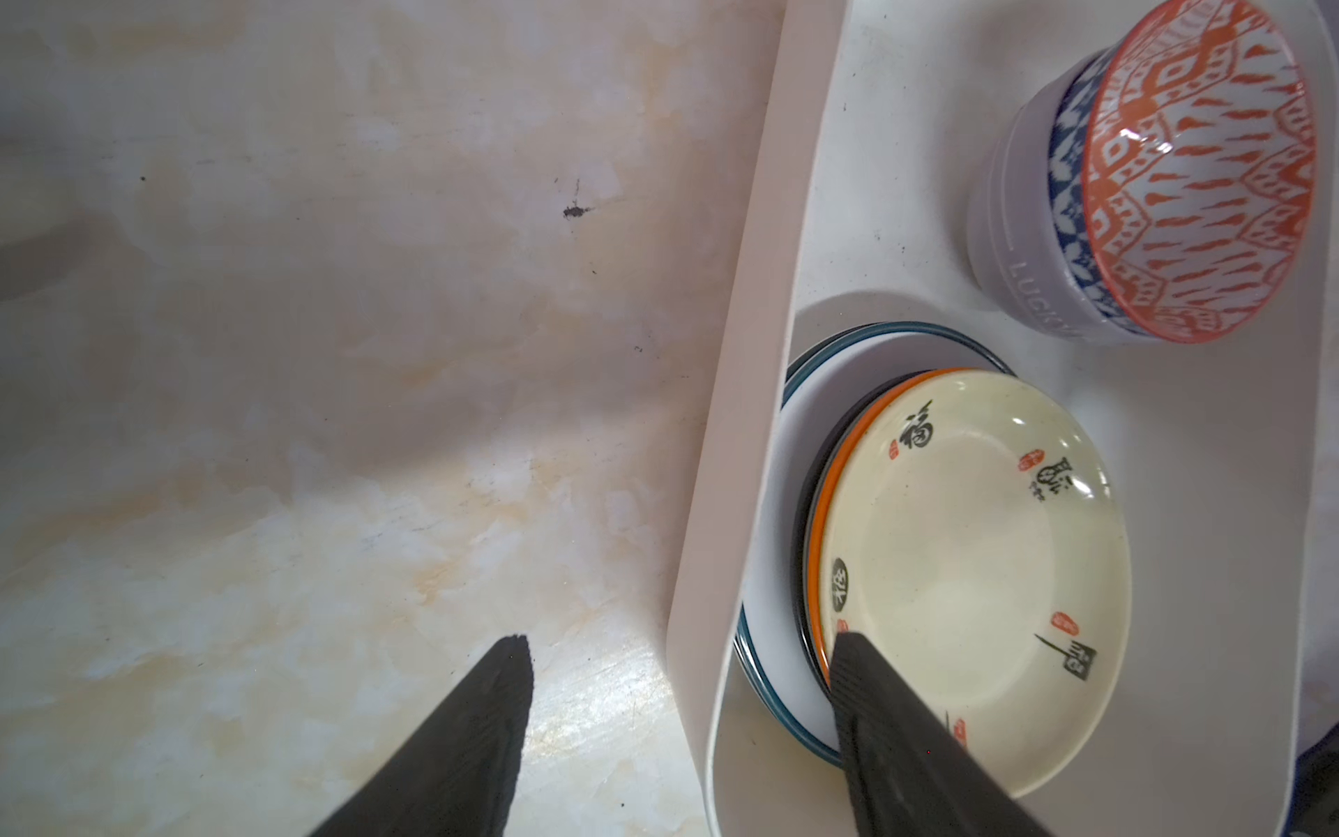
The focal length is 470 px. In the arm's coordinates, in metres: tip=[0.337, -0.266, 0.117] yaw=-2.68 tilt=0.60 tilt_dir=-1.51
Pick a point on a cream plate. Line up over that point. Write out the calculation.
Cream plate: at (973, 550)
Spot straight below the gripper: (604, 555)
Error right in the picture ~ 0.165 m
Error up in the picture ~ -0.003 m
Picture right, in the arm's axes = (cos(yaw), sin(yaw)) = (cos(-2.68), sin(-2.68)) = (-0.895, -0.445)
Picture up, in the arm's axes = (-sin(yaw), cos(yaw)) = (0.445, -0.895)
Move = error right * picture right + error up * picture up = 0.165 * (-0.895, -0.445) + (-0.003) * (0.445, -0.895) = (-0.149, -0.071) m
Goal = tip + move = (0.337, -0.266) + (-0.149, -0.071) = (0.188, -0.337) m
Distance to move = sqrt((-0.149)**2 + (-0.071)**2) = 0.165 m
Lined up before the move (within 0.02 m)? 0.165 >= 0.02, so no
